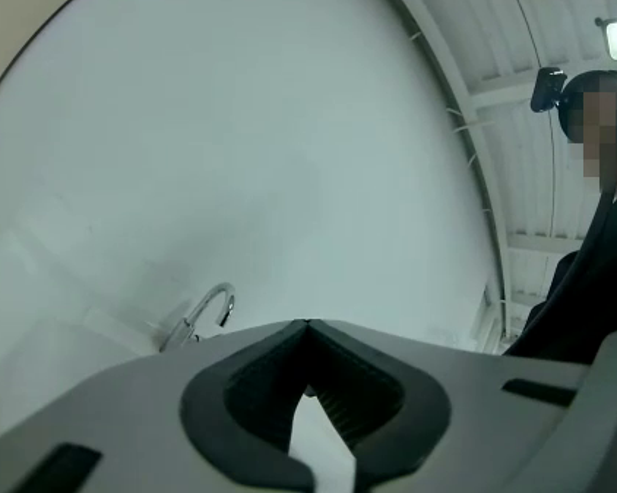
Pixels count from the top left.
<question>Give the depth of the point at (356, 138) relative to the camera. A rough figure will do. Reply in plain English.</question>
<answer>Looks like 33 inches.</answer>
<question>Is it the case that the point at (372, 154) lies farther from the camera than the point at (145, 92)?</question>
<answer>yes</answer>
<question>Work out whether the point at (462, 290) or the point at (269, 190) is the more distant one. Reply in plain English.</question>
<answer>The point at (462, 290) lies farther out.</answer>
